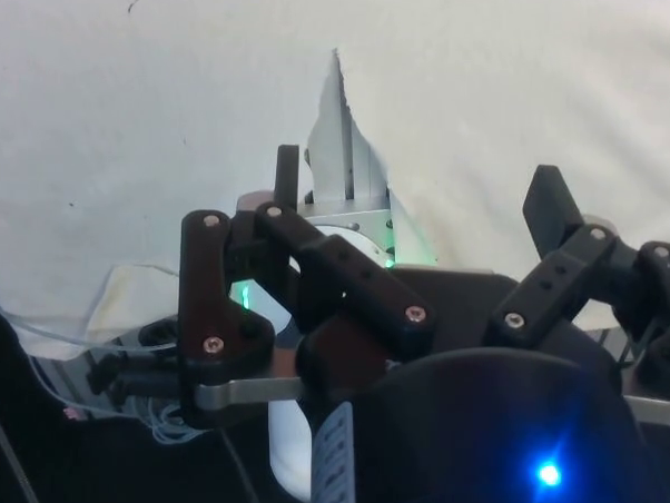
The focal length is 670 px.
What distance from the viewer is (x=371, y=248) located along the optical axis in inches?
26.86

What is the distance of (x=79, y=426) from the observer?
36.99 inches

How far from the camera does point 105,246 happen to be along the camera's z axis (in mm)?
679

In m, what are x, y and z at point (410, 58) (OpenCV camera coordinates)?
(0.061, -0.158, 0.559)

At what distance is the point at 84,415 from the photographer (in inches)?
36.21

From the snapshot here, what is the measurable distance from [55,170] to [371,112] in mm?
285

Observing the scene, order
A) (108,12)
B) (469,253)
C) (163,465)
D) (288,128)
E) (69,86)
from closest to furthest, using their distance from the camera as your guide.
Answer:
1. (108,12)
2. (69,86)
3. (288,128)
4. (469,253)
5. (163,465)

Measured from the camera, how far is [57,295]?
0.726 metres

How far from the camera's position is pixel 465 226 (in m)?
0.702

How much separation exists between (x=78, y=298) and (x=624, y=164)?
578 mm

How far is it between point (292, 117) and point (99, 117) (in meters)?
0.161

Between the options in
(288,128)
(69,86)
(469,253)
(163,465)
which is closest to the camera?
(69,86)

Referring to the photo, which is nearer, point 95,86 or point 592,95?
point 95,86

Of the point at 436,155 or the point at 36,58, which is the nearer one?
the point at 36,58

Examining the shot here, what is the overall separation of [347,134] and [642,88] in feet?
0.857

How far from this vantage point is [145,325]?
2.489ft

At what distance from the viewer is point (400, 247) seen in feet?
2.224

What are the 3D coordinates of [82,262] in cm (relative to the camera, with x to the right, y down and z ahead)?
(-25.7, 1.1, 69.2)

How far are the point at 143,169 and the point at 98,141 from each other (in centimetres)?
4.5

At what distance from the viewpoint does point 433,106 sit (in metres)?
0.595

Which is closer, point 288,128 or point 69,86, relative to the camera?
point 69,86

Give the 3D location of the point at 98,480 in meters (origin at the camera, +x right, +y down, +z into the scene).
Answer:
(-0.325, 0.315, 0.931)

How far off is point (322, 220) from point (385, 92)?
14.5cm
